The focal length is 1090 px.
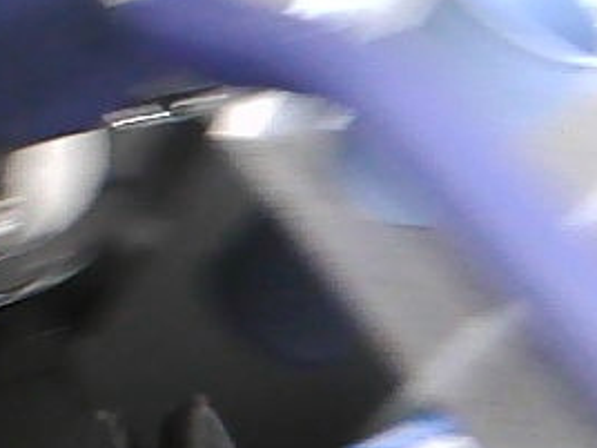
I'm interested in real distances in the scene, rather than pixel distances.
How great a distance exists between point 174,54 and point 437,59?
7.65 inches

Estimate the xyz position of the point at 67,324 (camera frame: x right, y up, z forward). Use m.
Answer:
(-0.072, -0.032, 0.342)

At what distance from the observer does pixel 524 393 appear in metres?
0.438

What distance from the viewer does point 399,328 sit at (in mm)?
425

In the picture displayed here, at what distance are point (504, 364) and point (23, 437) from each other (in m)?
0.209

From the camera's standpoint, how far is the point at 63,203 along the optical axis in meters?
0.355

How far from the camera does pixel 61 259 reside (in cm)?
34.4

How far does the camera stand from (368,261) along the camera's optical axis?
44.4cm

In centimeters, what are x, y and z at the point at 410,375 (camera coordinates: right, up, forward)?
(4.0, -5.5, 40.9)

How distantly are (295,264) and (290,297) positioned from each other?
20 mm

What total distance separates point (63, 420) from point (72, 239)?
0.063 meters

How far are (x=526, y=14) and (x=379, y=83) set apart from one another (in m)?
0.263

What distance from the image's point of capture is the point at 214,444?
0.103 m

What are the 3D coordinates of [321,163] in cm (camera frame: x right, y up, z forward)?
(1.0, 2.6, 47.8)

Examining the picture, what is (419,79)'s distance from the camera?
0.234m

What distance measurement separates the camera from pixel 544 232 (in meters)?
0.212

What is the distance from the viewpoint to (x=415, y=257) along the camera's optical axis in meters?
0.464
